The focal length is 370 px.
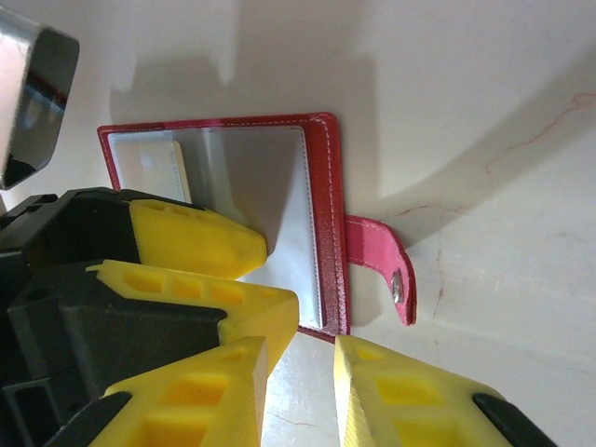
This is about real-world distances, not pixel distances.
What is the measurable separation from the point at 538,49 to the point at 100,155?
0.236 meters

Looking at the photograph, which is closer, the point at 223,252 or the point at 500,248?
the point at 500,248

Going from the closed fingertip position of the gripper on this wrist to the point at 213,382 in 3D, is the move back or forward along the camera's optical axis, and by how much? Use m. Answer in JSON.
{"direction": "back", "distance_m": 0.023}

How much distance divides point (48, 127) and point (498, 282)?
0.534 feet

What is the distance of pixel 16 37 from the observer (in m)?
0.088

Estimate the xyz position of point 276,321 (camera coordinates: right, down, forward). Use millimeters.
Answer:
(-6, 30, 113)

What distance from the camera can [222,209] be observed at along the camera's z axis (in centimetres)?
18.4

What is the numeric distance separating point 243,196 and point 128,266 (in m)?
0.077

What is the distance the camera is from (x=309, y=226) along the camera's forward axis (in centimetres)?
16.0

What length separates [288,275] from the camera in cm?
17.5

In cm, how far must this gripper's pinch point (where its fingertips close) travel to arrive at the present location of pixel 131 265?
5.5

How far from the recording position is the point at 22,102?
9.8cm

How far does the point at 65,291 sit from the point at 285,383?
0.151 meters

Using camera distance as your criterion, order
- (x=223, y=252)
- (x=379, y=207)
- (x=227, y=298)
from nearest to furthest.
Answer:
(x=227, y=298), (x=379, y=207), (x=223, y=252)

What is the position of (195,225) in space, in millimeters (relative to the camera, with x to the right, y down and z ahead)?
(-45, 1, 162)

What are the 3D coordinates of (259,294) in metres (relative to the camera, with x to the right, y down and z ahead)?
(-0.012, 0.022, 0.115)

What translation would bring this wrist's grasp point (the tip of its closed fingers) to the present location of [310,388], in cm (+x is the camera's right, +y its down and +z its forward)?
(0.6, 5.7, 10.5)

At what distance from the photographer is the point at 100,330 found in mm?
86

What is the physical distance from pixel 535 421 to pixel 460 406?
0.106 metres

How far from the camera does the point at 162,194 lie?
0.203 metres

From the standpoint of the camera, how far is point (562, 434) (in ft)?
0.428

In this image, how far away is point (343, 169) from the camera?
142mm

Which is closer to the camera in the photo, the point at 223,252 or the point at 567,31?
the point at 567,31

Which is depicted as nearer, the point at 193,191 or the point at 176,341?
the point at 176,341

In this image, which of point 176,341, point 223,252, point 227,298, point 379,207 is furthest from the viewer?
point 223,252

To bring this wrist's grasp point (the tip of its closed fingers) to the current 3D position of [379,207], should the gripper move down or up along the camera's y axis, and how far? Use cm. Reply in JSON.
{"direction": "up", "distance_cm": 4.0}

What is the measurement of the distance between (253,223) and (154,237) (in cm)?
4.6
